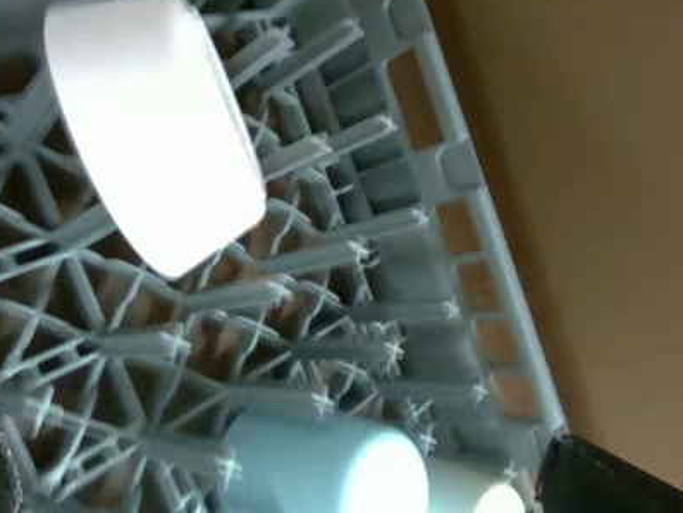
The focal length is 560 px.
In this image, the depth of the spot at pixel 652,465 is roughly 538 mm.
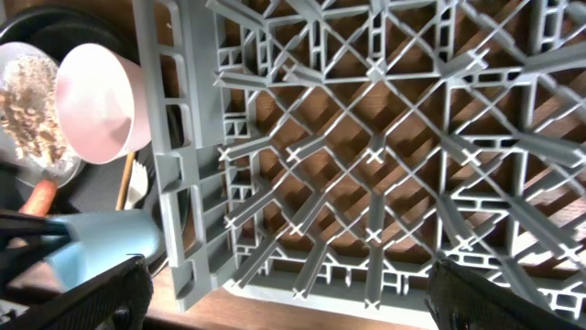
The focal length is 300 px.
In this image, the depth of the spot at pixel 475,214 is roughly 254 mm.
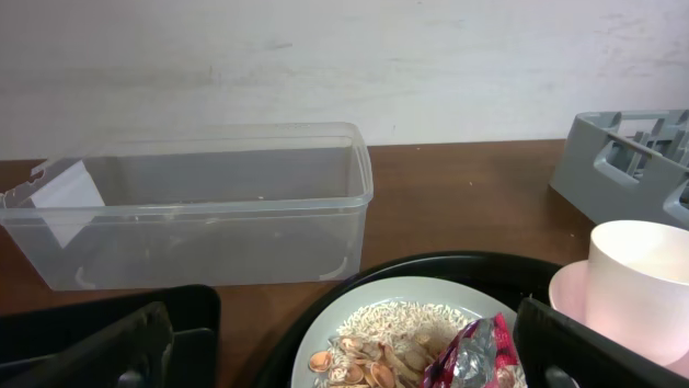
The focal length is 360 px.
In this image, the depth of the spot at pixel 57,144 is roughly 578 mm.
